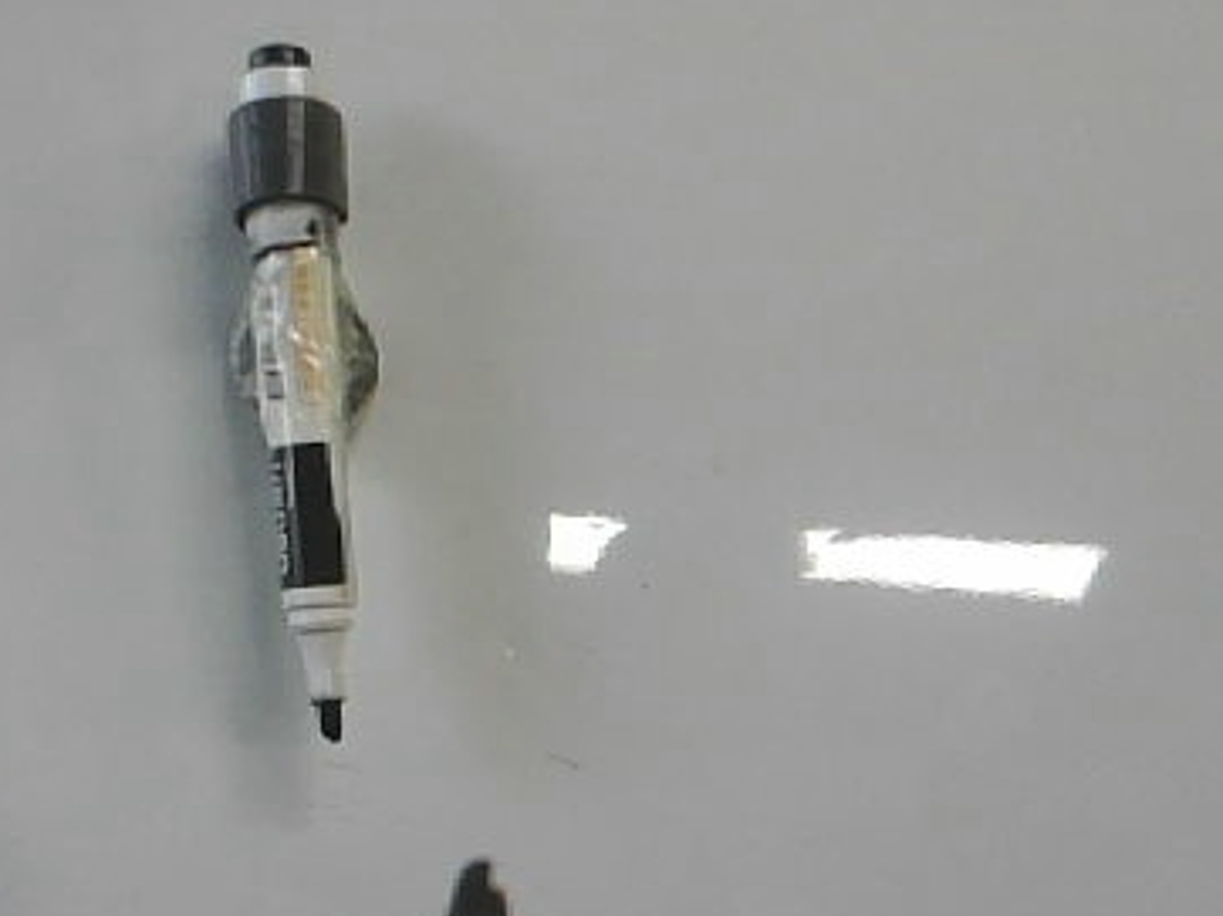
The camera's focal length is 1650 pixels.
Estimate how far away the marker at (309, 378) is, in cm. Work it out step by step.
Actual size ~ 11.5 cm
Opposite edges: (259, 49), (348, 627)
Size in the image = sqrt((348 - 259)**2 + (627 - 49)**2) = 585 px
Distance from the camera = focal length * actual size / size in the image = 1650 * 11.5 / 585 = 32.4 cm
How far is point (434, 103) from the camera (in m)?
0.36
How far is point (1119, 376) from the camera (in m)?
0.36
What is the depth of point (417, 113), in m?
0.35
